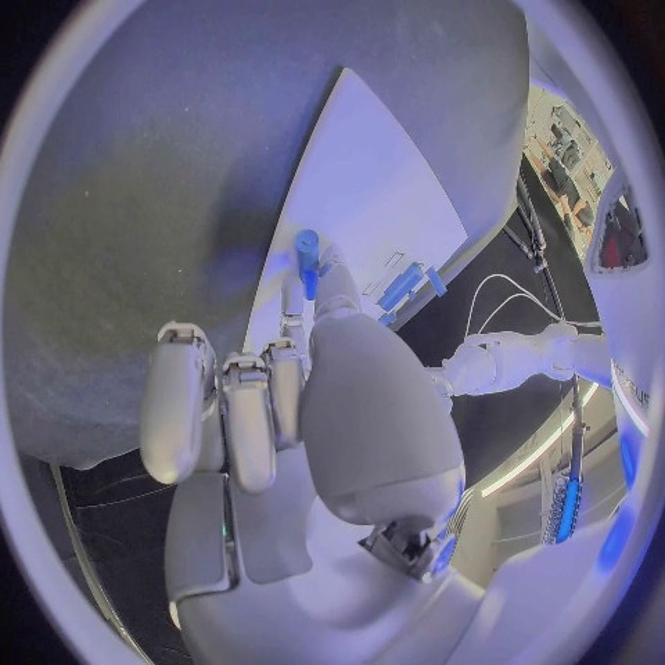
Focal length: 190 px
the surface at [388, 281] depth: 205 mm
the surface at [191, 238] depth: 72 mm
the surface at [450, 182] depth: 136 mm
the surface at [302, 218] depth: 100 mm
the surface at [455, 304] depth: 679 mm
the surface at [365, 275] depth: 185 mm
